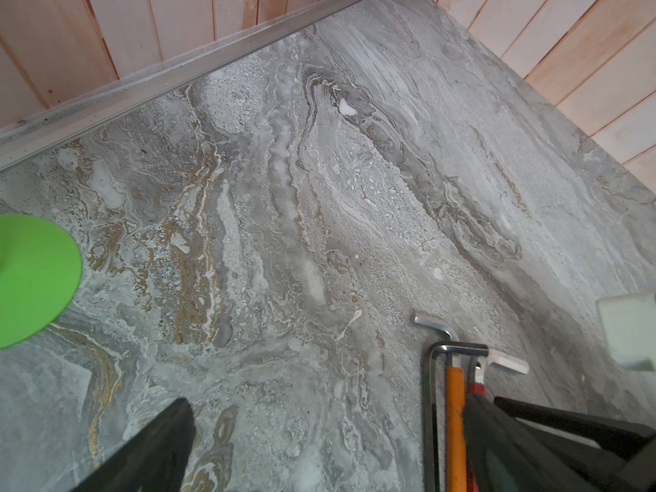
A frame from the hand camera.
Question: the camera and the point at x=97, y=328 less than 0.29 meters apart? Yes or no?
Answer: yes

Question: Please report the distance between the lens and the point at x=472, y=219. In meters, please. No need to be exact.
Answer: 0.28 meters

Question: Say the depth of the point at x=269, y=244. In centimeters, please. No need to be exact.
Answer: 21 centimeters

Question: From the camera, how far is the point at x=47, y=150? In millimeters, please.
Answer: 192 millimeters

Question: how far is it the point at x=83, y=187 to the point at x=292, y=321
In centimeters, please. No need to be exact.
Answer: 17 centimeters

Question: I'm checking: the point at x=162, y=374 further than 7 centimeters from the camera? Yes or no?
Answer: yes

